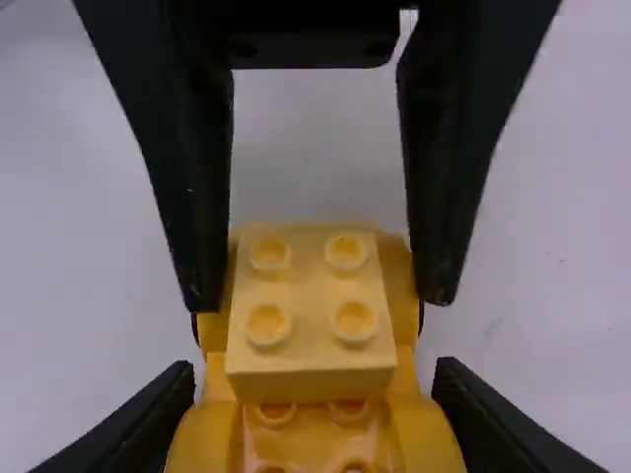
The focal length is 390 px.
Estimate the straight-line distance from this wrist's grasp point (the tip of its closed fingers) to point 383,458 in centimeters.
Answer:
2.3

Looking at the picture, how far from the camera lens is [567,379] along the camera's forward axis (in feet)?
0.369

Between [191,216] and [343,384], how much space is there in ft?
0.149

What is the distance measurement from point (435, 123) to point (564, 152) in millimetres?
138

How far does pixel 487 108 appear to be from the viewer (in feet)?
0.234

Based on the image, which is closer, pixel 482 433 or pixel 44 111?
pixel 482 433

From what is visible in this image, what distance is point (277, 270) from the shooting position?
0.278 ft

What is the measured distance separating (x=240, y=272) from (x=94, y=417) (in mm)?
64

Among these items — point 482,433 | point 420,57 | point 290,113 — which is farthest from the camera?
point 290,113

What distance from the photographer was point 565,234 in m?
0.148

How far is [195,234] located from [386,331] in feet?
0.142

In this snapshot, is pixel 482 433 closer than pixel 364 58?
Yes

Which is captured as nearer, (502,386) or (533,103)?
(502,386)

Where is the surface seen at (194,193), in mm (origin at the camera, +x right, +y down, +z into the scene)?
(-24, -10, 78)

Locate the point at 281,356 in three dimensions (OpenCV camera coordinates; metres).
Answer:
(-0.007, 0.022, 0.074)

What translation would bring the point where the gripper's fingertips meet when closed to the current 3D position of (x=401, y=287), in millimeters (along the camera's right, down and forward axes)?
(21, -23, 3)

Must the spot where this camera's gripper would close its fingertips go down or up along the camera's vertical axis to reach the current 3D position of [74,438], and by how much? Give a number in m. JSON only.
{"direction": "down", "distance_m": 0.018}

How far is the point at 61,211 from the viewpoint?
15.6 cm

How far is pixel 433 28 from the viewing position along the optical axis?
3.22 inches

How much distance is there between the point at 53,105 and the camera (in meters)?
0.205

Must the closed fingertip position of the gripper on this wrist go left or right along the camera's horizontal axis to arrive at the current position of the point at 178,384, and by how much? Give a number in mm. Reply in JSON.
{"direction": "left", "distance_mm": 31}

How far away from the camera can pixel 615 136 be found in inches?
7.41

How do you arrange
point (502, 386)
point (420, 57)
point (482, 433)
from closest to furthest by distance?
point (482, 433), point (420, 57), point (502, 386)

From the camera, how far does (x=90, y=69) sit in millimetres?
231

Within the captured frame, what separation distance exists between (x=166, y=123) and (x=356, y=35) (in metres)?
0.066

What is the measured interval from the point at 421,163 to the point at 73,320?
11.8cm

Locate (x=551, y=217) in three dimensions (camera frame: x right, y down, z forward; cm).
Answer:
(9.4, -1.0, 15.4)
